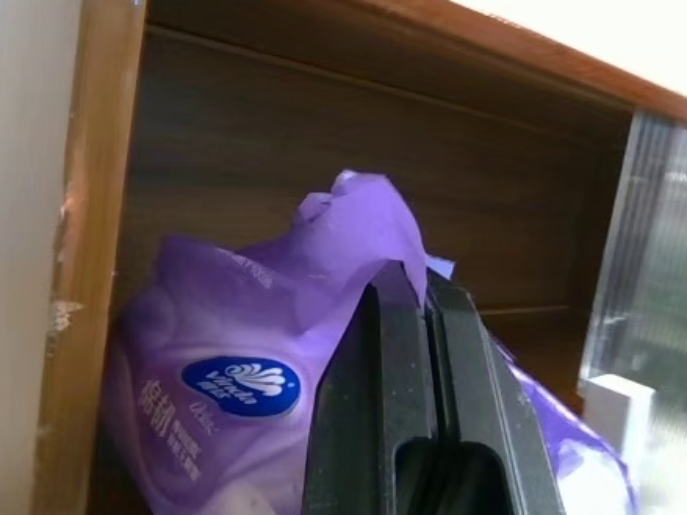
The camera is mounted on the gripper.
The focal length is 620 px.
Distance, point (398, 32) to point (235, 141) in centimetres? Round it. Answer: 12 centimetres
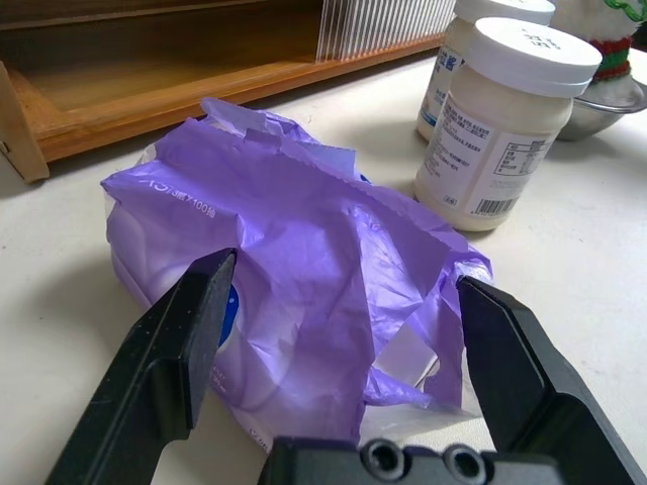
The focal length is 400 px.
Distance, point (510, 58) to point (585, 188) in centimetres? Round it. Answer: 17 centimetres
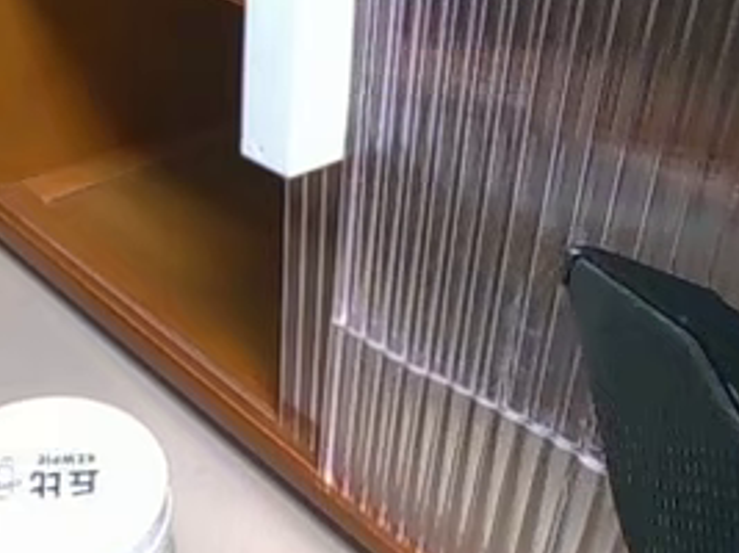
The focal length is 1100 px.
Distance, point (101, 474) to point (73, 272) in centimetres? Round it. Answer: 18 centimetres
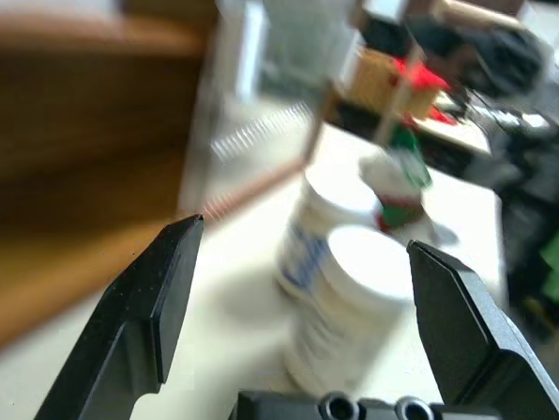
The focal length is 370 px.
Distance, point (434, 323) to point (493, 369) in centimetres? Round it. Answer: 2 centimetres
